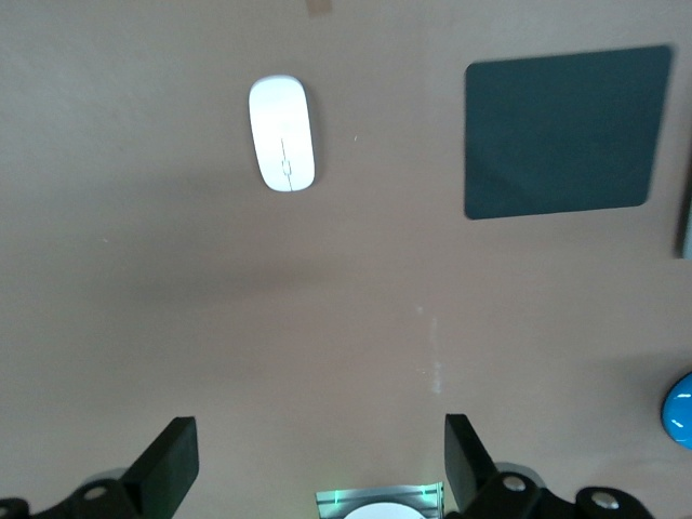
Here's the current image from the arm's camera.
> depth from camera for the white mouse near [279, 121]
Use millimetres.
422 millimetres.
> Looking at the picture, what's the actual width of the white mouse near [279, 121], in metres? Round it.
0.06 metres.
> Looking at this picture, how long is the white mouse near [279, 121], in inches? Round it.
4 inches.
